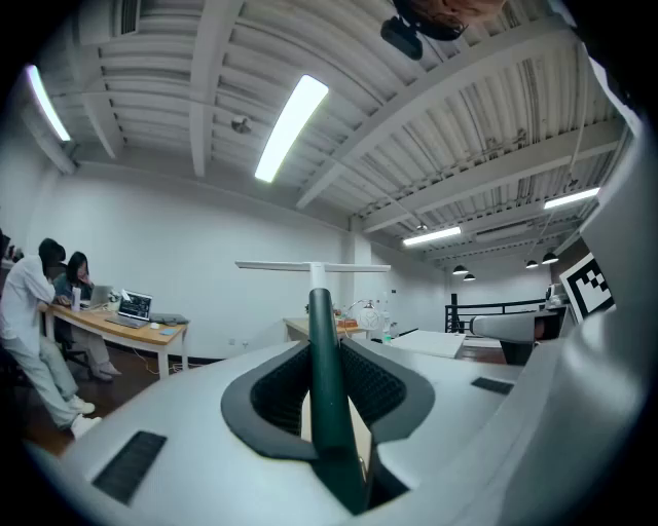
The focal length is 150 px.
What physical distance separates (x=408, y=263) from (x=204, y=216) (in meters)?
5.299

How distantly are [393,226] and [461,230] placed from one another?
168.7cm

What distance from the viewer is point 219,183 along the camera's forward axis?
6.332 ft

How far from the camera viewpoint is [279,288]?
2461 millimetres

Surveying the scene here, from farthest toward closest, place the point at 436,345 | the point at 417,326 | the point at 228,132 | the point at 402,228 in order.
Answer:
the point at 417,326, the point at 402,228, the point at 228,132, the point at 436,345

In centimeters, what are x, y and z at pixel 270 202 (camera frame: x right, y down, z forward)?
(-98.6, -99.6, 243.2)

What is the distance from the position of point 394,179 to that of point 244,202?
2.501m

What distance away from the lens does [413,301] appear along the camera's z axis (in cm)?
460.2

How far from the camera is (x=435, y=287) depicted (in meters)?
5.725

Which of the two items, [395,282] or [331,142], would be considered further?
[395,282]

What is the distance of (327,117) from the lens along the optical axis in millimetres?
1377

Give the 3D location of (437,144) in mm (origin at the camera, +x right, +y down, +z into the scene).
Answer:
(1441, -1573, 1522)

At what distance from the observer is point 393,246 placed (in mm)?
4349

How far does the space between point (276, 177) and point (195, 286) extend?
6.870 ft

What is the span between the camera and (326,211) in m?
3.199

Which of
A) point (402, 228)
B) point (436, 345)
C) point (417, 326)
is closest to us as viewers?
point (436, 345)

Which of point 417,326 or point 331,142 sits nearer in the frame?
point 331,142

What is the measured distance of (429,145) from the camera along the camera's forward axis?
5.160ft

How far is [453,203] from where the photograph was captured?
101.73 inches

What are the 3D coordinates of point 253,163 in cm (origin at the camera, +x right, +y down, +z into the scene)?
(-116.3, -150.5, 200.6)

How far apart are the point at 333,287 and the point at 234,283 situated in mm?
1836

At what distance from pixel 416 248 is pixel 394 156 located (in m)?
4.057
